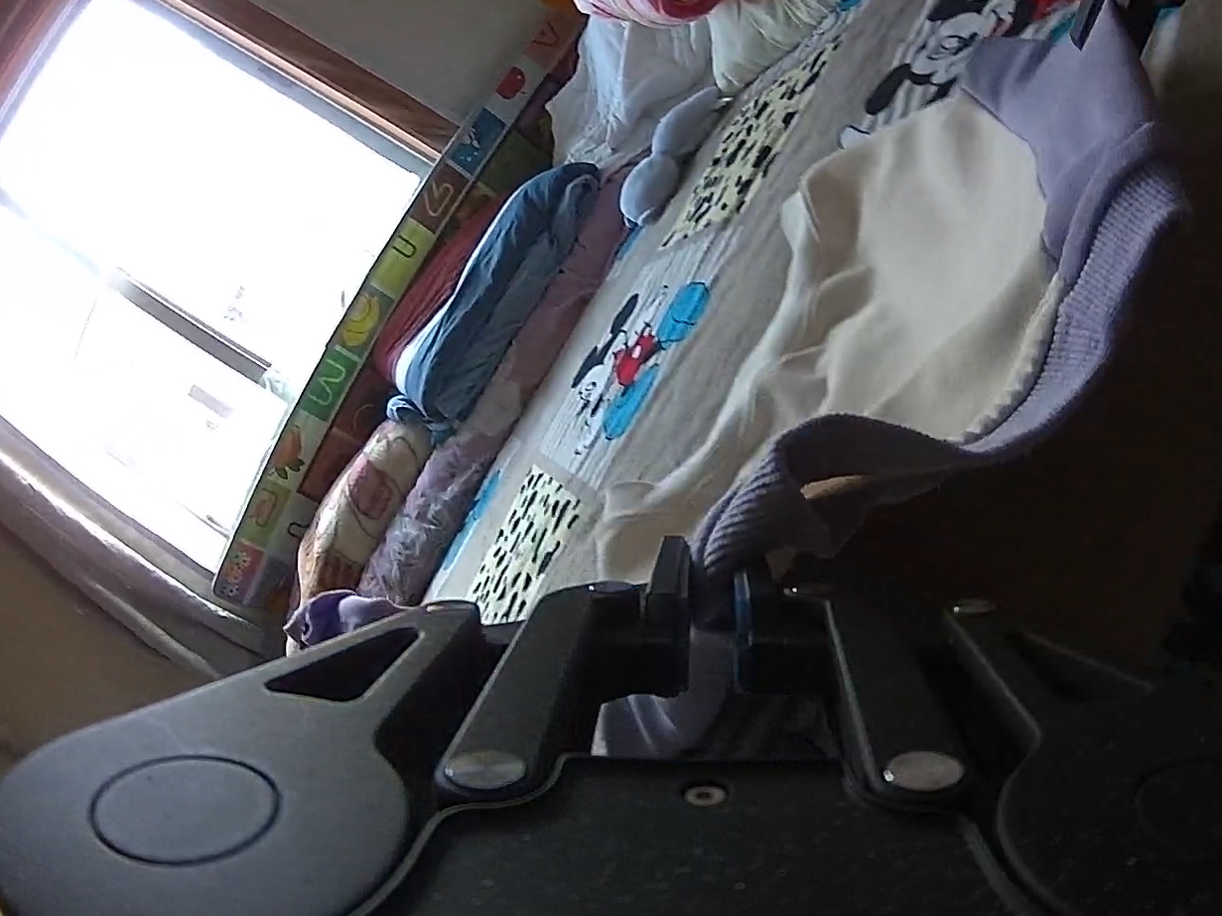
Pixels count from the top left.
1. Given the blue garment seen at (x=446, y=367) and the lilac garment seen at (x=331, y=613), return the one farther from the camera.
the blue garment
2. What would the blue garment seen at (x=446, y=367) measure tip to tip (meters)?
approx. 0.560 meters
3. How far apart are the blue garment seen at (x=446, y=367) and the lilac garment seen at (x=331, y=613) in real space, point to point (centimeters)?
approx. 85.6 centimeters
